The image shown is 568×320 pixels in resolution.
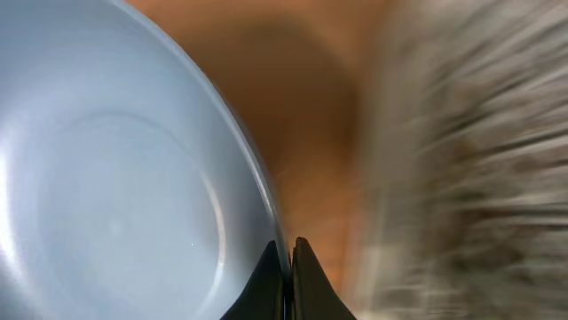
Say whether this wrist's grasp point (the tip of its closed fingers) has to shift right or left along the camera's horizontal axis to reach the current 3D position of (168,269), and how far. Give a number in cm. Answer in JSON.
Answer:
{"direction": "left", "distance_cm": 5.6}

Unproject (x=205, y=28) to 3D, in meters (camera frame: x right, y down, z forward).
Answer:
(-0.071, -0.121, 0.267)

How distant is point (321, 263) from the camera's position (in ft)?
0.762

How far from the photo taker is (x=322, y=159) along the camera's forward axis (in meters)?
0.247

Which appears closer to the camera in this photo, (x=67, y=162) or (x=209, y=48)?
(x=67, y=162)

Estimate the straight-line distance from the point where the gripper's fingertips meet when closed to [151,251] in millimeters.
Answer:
81

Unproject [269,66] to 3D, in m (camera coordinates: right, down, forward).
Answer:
(-0.011, -0.084, 0.261)

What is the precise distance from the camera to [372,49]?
0.872 feet

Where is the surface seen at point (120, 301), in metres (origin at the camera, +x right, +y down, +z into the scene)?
(-0.080, 0.071, 0.143)

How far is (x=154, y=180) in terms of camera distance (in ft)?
0.466

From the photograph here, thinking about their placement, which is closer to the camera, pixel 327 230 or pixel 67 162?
pixel 67 162

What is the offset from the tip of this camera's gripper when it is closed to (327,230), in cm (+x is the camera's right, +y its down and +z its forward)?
(3.9, 2.4, 14.2)

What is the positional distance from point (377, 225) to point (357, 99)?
0.110 meters

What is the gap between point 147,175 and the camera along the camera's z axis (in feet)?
0.466

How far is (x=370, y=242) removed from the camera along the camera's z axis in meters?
0.233

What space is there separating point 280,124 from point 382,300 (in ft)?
0.528

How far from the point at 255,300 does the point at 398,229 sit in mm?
190

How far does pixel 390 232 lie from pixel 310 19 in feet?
0.665

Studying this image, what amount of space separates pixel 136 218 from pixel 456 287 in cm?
22.4

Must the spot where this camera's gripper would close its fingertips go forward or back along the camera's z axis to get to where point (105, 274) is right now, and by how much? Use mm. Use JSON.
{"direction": "forward", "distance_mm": 50}

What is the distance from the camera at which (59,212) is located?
0.146m

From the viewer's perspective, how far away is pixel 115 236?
14.4cm

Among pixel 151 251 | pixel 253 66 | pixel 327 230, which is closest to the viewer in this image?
pixel 151 251

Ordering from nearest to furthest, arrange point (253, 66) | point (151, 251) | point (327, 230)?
point (151, 251), point (327, 230), point (253, 66)

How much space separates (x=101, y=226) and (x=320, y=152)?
0.548ft

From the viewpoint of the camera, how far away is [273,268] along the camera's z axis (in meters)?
0.078

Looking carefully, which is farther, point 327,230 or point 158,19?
point 158,19
